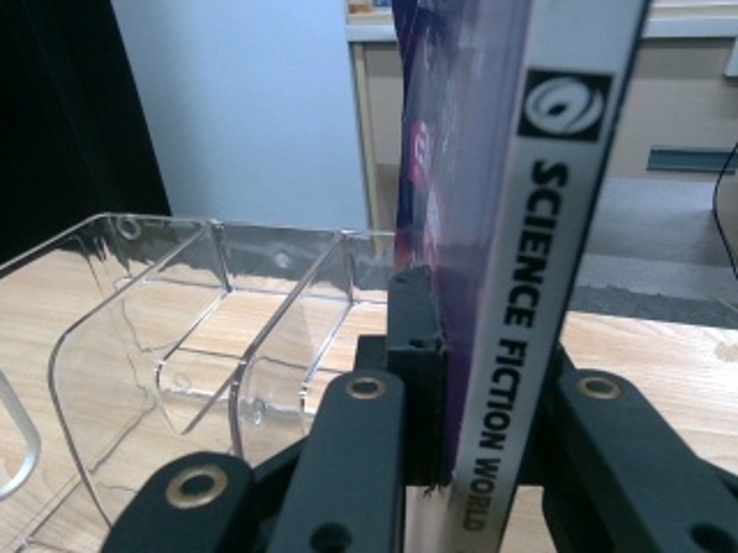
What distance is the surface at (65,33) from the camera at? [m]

1.46 m

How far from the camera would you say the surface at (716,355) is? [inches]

14 in

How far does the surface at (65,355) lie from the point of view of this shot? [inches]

8 in

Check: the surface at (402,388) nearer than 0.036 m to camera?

No

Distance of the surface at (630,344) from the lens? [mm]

371 mm

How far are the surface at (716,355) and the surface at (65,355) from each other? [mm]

406 mm

